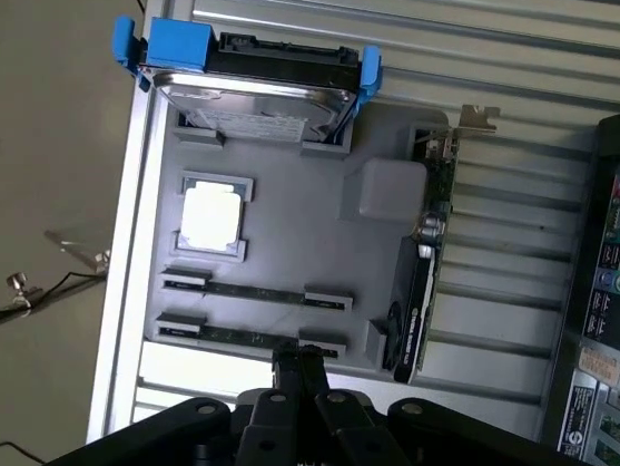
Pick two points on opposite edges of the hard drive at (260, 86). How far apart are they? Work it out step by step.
True size ≈ 11.3 cm
Edge pixels: (127, 68), (366, 101)
Size in the image = √((366 - 127)² + (101 - 68)²) = 241 px
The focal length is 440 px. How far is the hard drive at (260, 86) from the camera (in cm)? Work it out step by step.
Distance = focal length × true size / size in the image = 440 × 11.3 / 241 = 20.6 cm
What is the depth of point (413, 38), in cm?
33.9
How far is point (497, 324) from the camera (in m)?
0.348
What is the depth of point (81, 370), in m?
1.225
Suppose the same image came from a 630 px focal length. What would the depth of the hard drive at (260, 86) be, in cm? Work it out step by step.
Distance = focal length × true size / size in the image = 630 × 11.3 / 241 = 29.5 cm
